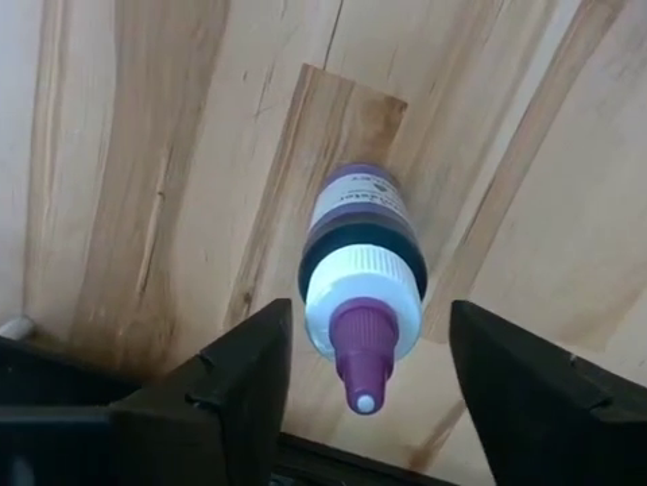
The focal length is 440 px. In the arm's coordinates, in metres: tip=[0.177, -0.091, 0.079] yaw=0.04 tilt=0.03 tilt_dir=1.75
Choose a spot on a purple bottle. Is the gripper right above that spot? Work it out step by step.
Purple bottle: at (360, 257)
Spot straight below the gripper: (379, 323)
Gap right in the picture: about -0.005 m
Gap up in the picture: about 0.019 m
Picture right, in the arm's axes = (cos(yaw), sin(yaw)) = (cos(0.04), sin(0.04)) = (0.999, 0.040)
Picture up, in the arm's axes = (-sin(yaw), cos(yaw)) = (-0.040, 0.999)
Move = gap right * picture right + gap up * picture up = -0.005 * (0.999, 0.040) + 0.019 * (-0.040, 0.999) = (-0.006, 0.019) m
Goal = tip + move = (0.177, -0.091) + (-0.006, 0.019) = (0.171, -0.072) m
Length of the move = sqrt((-0.006)^2 + 0.019^2) = 0.01992 m
Lined up (within 0.02 m)? 0.01992 < 0.02, so yes
